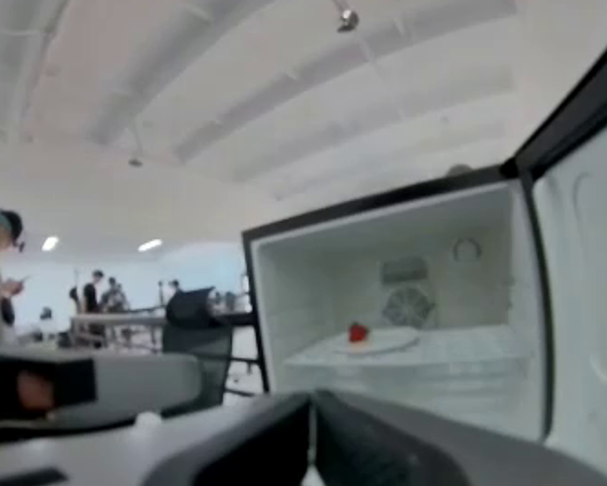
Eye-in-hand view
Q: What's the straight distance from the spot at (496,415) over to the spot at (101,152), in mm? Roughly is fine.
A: 5580 millimetres
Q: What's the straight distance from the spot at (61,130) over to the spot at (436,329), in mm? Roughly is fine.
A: 5568 millimetres
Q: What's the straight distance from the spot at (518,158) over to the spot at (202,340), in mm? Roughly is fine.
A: 1197 millimetres
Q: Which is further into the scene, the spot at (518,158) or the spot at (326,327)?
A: the spot at (326,327)
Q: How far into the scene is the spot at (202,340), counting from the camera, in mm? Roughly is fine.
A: 1098 millimetres
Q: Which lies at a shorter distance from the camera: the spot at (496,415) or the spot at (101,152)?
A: the spot at (496,415)
